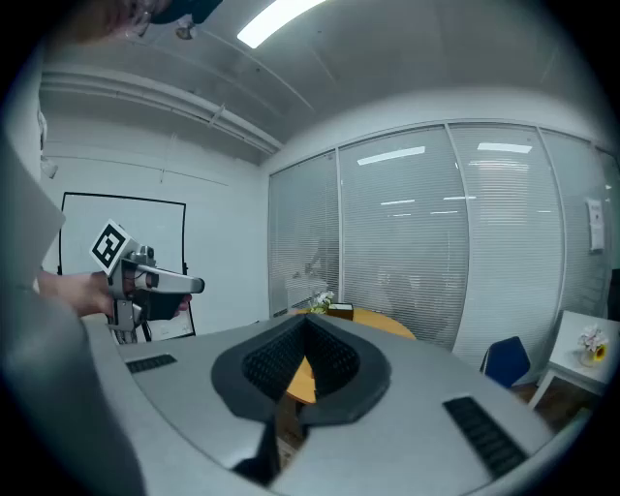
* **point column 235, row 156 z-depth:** 1.86 m
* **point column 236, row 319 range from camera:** 1.79 m
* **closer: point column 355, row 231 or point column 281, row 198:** point column 355, row 231
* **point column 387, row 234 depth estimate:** 1.18 m
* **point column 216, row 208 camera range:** 1.67 m
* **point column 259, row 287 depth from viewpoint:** 2.13 m
